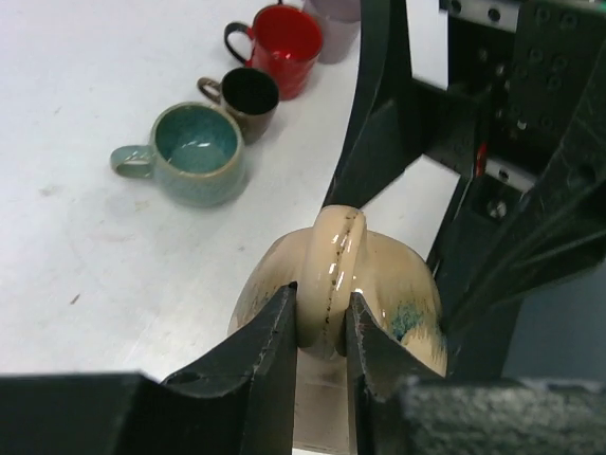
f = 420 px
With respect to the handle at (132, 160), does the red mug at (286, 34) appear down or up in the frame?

up

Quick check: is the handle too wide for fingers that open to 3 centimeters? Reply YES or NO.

YES

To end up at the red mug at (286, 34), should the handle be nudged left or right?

right

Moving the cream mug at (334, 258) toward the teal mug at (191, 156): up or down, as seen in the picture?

up

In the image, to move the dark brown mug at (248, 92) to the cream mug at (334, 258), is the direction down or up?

down

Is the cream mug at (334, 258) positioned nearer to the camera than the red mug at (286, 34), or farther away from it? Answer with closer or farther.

closer

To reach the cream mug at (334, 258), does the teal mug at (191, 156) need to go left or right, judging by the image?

right

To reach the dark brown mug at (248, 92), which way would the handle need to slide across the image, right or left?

right

